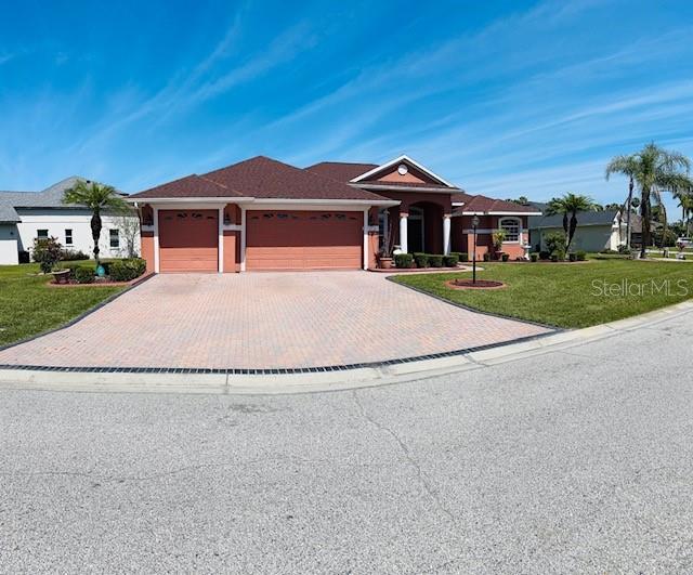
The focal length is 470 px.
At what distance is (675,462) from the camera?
389 cm

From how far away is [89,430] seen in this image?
4641mm

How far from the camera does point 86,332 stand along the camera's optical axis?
9180 mm

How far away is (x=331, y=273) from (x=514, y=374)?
554 inches

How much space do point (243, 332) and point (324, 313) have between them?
2574 millimetres

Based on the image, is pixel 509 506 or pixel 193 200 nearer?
pixel 509 506

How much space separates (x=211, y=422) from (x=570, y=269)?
2261cm

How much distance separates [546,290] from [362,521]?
13438 millimetres

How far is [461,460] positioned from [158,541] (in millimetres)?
2389

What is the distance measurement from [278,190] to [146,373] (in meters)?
16.0

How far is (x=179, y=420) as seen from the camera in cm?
495

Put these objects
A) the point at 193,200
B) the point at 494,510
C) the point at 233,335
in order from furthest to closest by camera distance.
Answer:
the point at 193,200
the point at 233,335
the point at 494,510

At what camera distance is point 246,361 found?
7395mm

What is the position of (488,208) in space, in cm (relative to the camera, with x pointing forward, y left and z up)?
(3030, -910, 505)

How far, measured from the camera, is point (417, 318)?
10797 mm

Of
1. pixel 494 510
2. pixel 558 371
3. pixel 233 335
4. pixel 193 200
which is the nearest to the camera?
pixel 494 510

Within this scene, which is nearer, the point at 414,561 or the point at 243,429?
the point at 414,561

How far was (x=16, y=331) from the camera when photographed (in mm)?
9008

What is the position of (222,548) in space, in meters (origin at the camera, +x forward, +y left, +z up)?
(2.84, 0.74, -1.56)

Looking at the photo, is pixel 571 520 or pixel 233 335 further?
pixel 233 335

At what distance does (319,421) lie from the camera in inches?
196

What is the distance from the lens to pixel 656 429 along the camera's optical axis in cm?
460

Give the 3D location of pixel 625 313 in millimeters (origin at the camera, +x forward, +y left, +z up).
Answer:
(11000, -6471, -603)
